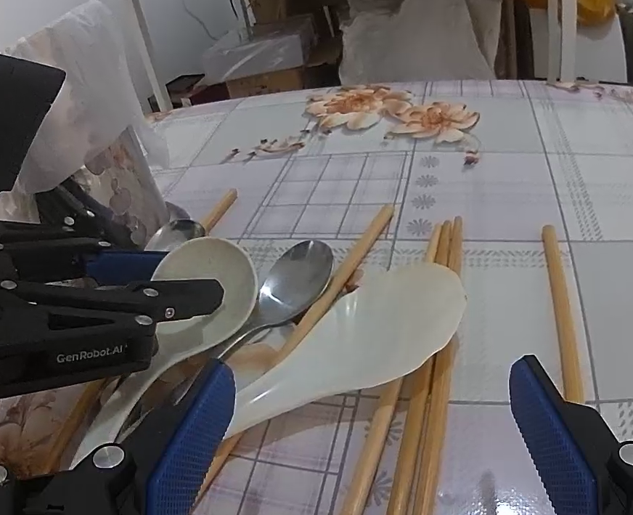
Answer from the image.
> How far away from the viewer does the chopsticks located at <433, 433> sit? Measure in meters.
0.149 m
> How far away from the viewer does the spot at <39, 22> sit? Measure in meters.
1.231 m
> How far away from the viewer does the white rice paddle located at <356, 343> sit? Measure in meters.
0.186 m
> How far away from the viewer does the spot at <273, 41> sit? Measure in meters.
1.114 m
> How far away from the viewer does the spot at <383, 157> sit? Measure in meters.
0.314 m
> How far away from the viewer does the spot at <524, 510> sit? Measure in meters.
0.121 m
